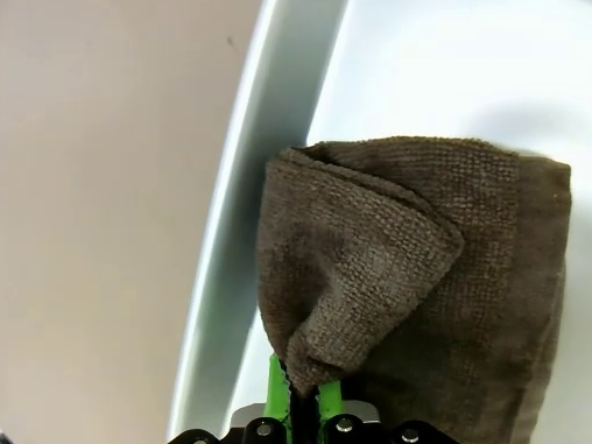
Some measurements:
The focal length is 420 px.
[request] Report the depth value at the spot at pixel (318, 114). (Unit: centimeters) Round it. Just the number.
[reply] 15
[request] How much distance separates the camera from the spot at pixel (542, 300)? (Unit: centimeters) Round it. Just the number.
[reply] 11
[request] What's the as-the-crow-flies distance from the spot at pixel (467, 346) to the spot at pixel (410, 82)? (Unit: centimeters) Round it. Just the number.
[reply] 9
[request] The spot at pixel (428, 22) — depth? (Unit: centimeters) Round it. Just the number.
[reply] 13
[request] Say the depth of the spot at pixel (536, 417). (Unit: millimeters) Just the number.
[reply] 122
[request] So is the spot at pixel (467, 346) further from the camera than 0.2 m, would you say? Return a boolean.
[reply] False
